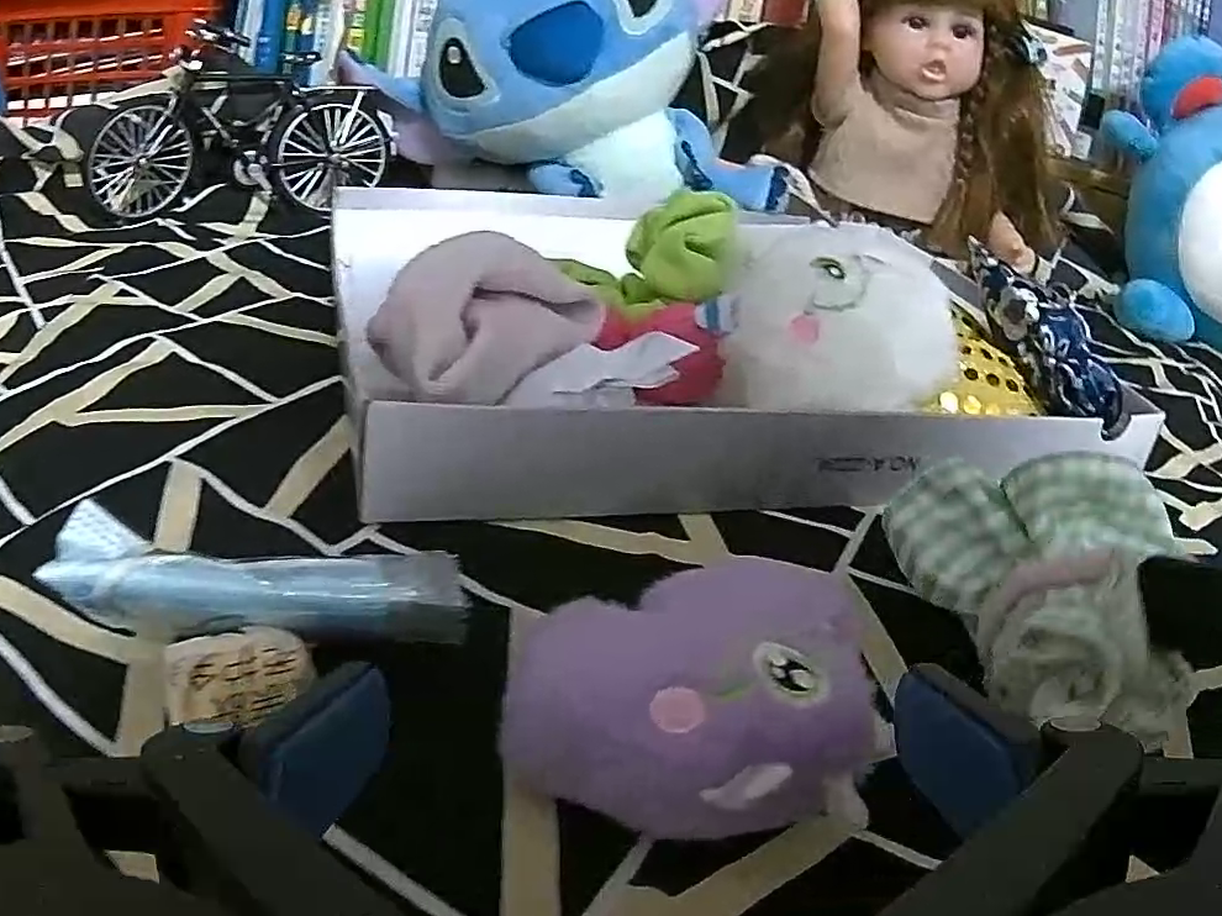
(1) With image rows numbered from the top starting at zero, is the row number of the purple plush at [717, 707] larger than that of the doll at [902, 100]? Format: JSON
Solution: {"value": "yes"}
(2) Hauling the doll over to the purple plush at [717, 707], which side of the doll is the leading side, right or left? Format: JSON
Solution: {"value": "left"}
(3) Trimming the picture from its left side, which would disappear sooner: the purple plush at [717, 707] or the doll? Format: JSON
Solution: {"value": "the purple plush"}
